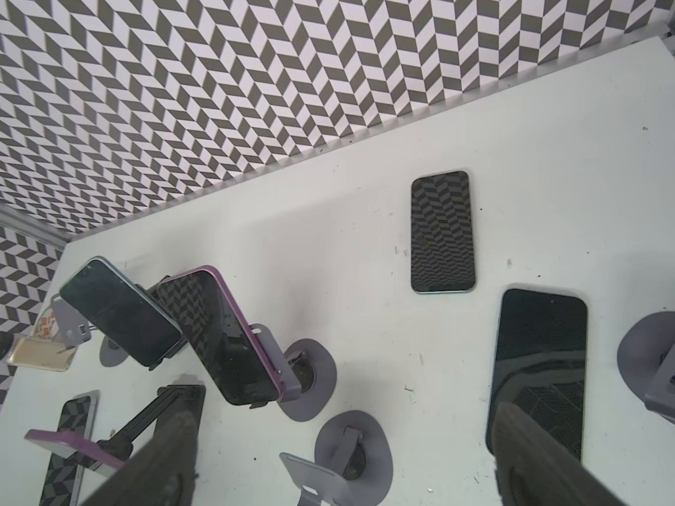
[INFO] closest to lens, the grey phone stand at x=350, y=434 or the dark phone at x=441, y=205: grey phone stand
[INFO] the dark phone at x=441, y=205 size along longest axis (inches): 5.6
